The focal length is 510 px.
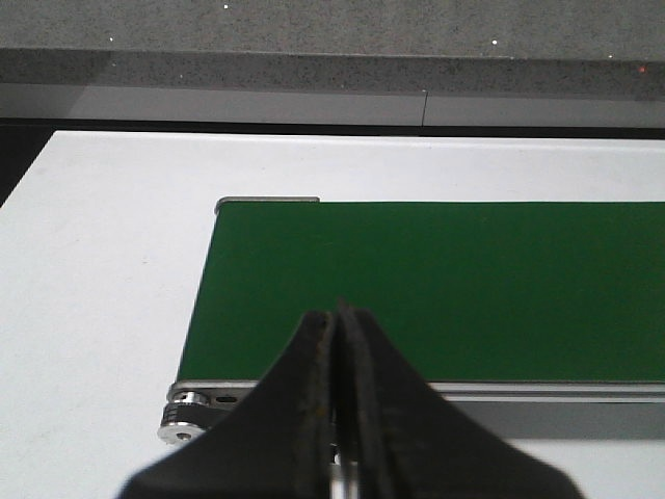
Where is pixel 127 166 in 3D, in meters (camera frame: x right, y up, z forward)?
(-0.216, 0.062, 0.537)

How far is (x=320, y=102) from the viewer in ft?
1.821

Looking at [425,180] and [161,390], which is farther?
[425,180]

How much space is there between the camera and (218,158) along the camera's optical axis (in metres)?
0.547

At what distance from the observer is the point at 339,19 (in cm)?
56.9

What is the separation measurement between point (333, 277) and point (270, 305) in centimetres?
4.6

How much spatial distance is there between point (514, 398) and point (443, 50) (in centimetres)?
35.4

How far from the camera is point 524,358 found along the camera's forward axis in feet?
0.979

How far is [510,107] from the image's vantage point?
0.553 metres

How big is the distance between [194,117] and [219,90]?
0.052 m

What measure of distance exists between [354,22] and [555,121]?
0.247m

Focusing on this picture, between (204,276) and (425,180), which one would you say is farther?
(425,180)

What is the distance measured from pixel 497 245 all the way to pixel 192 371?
0.220 meters

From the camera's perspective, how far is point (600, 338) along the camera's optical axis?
30.8 cm

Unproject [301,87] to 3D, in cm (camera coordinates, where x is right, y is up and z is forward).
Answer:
(-3.3, 14.7, 54.0)

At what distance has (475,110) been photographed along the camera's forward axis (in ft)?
1.835

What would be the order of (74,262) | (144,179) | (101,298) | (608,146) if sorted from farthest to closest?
(608,146) > (144,179) > (74,262) > (101,298)

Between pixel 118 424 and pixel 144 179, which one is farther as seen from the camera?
pixel 144 179

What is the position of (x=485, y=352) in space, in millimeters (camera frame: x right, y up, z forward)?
(90, -74, 301)

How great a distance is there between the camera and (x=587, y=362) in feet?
0.971

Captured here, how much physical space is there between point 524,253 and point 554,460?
133 millimetres

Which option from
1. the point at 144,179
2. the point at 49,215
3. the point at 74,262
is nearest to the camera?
the point at 74,262

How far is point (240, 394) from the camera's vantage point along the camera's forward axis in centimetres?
28.8
